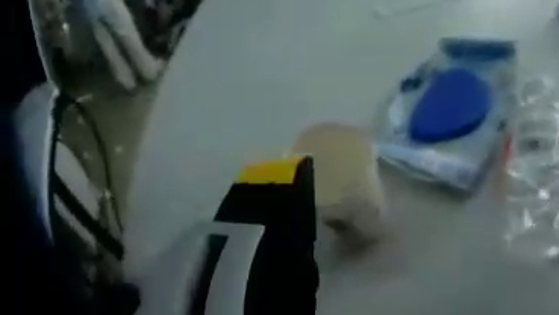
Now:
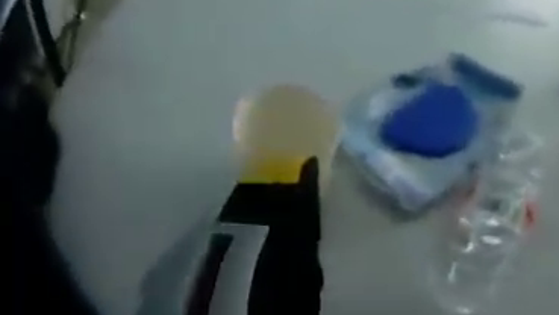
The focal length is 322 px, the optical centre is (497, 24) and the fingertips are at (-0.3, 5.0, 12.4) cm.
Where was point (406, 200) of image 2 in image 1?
[457, 181]
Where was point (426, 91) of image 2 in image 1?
[433, 83]
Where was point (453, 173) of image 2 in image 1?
[487, 139]
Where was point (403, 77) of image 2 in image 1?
[409, 80]
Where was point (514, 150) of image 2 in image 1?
[530, 96]
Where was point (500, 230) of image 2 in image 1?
[547, 164]
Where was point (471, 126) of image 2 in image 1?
[485, 94]
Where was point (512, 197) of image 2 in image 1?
[548, 133]
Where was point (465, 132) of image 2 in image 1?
[482, 101]
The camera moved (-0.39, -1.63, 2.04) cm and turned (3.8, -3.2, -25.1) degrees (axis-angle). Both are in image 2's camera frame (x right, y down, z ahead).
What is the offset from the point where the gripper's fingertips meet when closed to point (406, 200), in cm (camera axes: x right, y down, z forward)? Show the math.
In image 1: (457, 181)
Lens distortion: too large to triangulate
Estimated depth ~ 20.9 cm
Right of the camera ~ -6.9 cm
Down from the camera ~ 13.3 cm
Offset = (right, down, depth) - fingertips = (-6.9, 13.3, 20.9) - (-0.3, 5.0, 12.4) = (-6.6, 8.3, 8.5) cm
Between the fingers? no
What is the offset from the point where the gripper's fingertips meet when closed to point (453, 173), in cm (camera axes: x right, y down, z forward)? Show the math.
In image 1: (487, 139)
Lens distortion: too large to triangulate
Estimated depth ~ 26.2 cm
Right of the camera ~ -3.9 cm
Down from the camera ~ 13.2 cm
Offset = (right, down, depth) - fingertips = (-3.9, 13.2, 26.2) - (-0.3, 5.0, 12.4) = (-3.6, 8.2, 13.8) cm
Between the fingers? no
